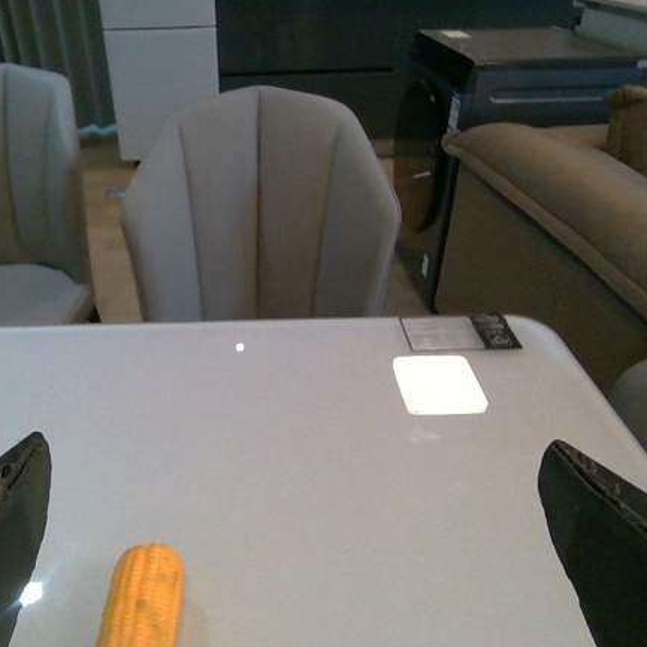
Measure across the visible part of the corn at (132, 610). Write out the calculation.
Actual size ≈ 5.0 cm
Edge pixels: (105, 606), (180, 619)
Apparent size = sqrt((180 - 105)^2 + (619 - 606)^2) = 76 px
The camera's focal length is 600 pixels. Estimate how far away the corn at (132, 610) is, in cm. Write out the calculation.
Depth = focal length * actual size / apparent size = 600 * 5.0 / 76 = 39.5 cm
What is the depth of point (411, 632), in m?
0.431
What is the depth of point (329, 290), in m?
1.089
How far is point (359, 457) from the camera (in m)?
0.586
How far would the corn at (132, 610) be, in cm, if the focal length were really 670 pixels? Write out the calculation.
Depth = focal length * actual size / apparent size = 670 * 5.0 / 76 = 44.1 cm
